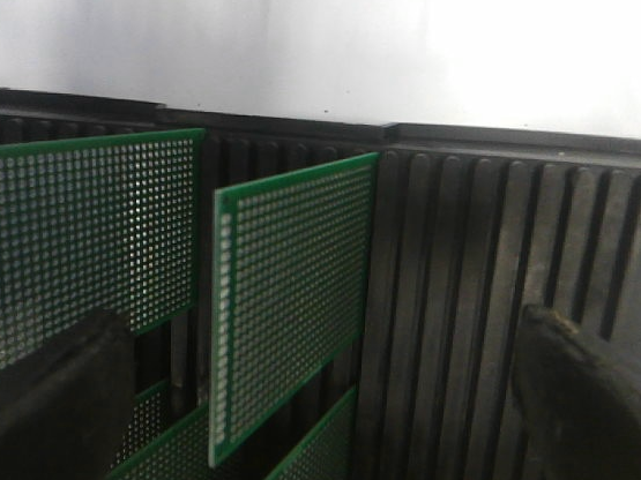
Question: What's nearer the camera in this picture, the spot at pixel (x=42, y=399) or the spot at pixel (x=431, y=287)?
Answer: spot at pixel (x=42, y=399)

Question: Can you tell me which is farther away, the spot at pixel (x=155, y=119) or the spot at pixel (x=37, y=241)?
Answer: spot at pixel (x=155, y=119)

Question: Tell me how far into the scene the spot at pixel (x=560, y=127) sits, measured from the camera. (in cm) A rough figure will do.
Answer: 20

Question: Say whether the spot at pixel (x=392, y=472) is located less than 8 centimetres from the camera that shot this. Write 1 for yes and 0 for no.
Answer: 0

